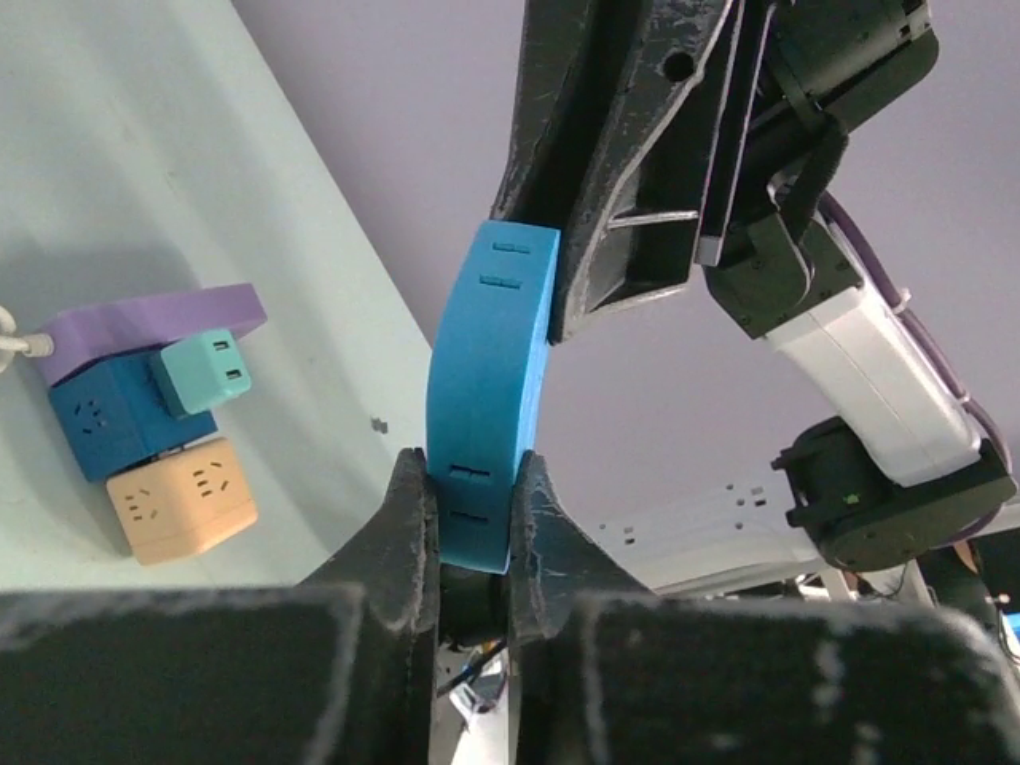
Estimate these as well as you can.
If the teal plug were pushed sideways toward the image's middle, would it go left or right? Right
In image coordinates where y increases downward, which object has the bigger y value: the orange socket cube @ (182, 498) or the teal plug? The orange socket cube
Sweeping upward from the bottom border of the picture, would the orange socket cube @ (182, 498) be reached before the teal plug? Yes
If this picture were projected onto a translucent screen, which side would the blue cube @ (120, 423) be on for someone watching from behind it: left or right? Right
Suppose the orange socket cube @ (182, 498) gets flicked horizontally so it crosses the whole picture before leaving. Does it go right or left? Right
